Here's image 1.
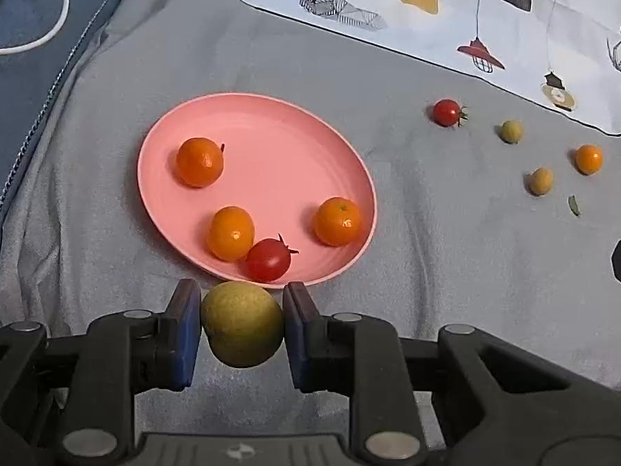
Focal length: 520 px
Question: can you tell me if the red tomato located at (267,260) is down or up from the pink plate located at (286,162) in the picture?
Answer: down

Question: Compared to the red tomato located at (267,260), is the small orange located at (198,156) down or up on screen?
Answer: up

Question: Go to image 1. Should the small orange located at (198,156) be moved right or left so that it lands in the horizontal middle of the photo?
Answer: right

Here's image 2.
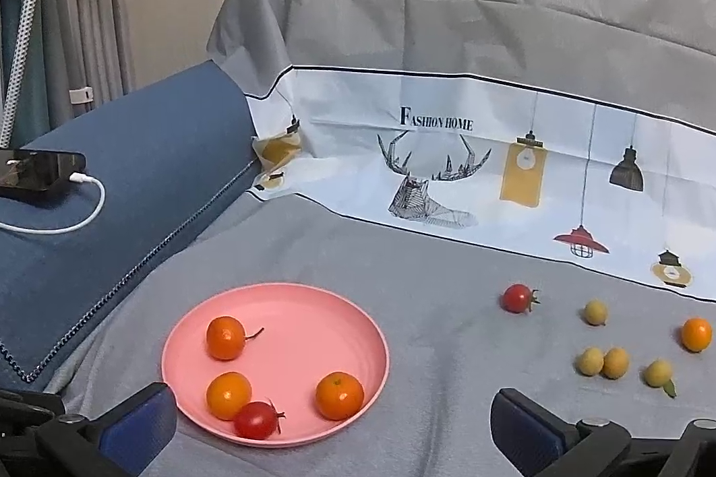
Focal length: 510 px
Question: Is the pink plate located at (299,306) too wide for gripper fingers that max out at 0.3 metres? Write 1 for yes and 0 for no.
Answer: 0

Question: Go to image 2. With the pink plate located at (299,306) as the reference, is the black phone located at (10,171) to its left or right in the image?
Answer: left

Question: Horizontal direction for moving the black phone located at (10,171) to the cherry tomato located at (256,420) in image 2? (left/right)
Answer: right

